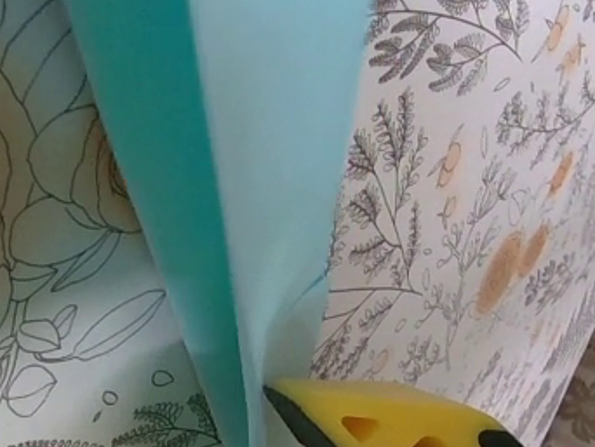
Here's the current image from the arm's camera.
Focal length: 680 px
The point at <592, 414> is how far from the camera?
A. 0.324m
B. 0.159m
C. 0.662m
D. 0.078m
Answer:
C
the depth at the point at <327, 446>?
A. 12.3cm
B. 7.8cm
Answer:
A
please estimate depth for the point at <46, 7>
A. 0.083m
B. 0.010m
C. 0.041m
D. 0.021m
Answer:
A
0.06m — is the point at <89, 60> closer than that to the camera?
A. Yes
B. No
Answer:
B
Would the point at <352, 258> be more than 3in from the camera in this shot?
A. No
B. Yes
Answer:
B
